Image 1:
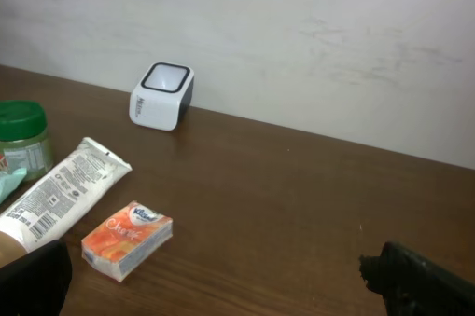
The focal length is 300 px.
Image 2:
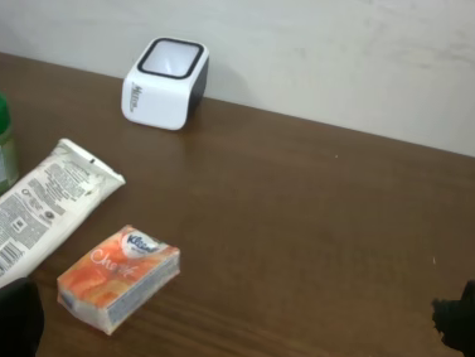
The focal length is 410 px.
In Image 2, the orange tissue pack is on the left.
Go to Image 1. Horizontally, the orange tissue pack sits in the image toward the left.
